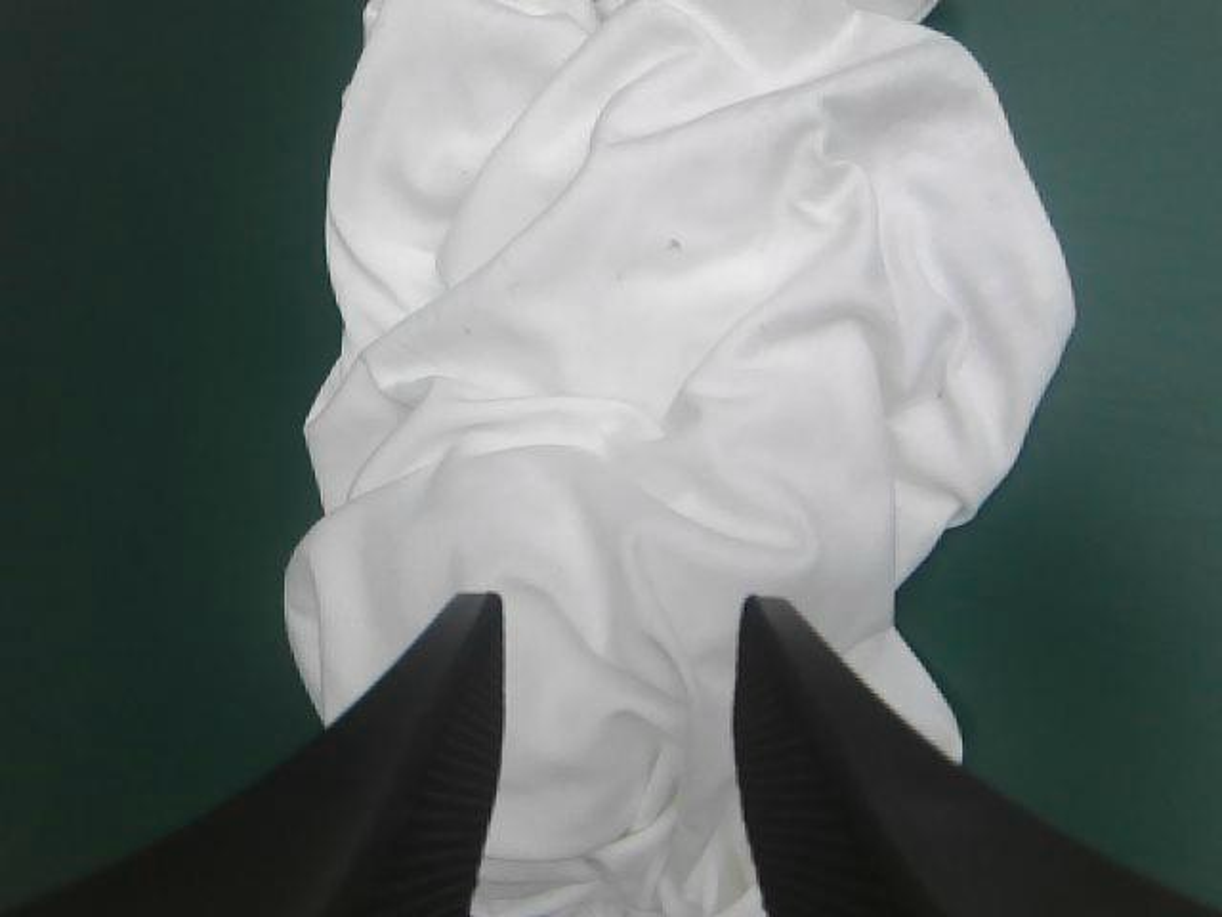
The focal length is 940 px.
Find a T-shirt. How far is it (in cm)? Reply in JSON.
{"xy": [671, 363], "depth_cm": 25.8}
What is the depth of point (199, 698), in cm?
34.2
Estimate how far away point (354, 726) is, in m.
0.086
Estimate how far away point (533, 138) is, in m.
0.280
